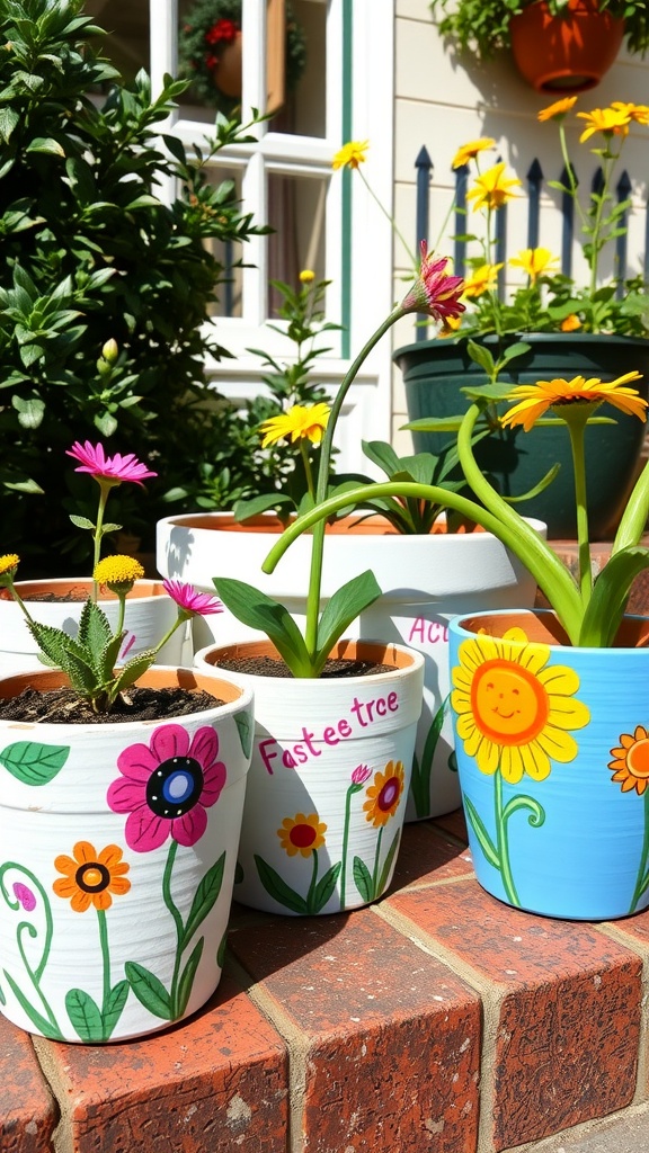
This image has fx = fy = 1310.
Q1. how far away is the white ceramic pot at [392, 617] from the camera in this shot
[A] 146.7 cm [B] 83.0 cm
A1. [B] 83.0 cm

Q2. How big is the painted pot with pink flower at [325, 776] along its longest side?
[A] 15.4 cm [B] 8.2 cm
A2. [A] 15.4 cm

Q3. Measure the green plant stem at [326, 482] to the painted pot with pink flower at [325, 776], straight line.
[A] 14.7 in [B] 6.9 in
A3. [B] 6.9 in

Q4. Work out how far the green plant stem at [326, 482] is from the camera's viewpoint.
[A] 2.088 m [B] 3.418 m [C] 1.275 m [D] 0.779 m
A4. [D] 0.779 m

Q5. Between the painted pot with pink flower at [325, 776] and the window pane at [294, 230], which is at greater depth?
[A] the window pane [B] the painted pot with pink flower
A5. [A] the window pane

